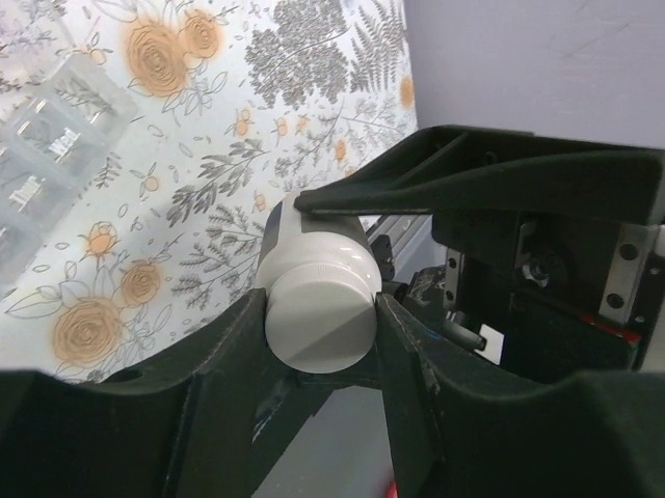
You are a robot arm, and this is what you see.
Prompt: Please tell me the depth of the cap at pixel (318, 296) as seen from the camera. Answer in centimetres.
Response: The cap at pixel (318, 296) is at a depth of 13.3 cm.

Prompt: does the camera sit more than 7 cm from pixel (367, 332)
Response: Yes

Prompt: How far is pixel (348, 37) from me, looking through this camera? Answer in centimetres.
Response: In this image, the depth of pixel (348, 37) is roughly 41.2 cm.

Prompt: I'd like to know the distance between pixel (367, 332) and the cap at pixel (318, 296). Answer in centimetres.
Response: A straight line from pixel (367, 332) to the cap at pixel (318, 296) would be 2.2 cm long.

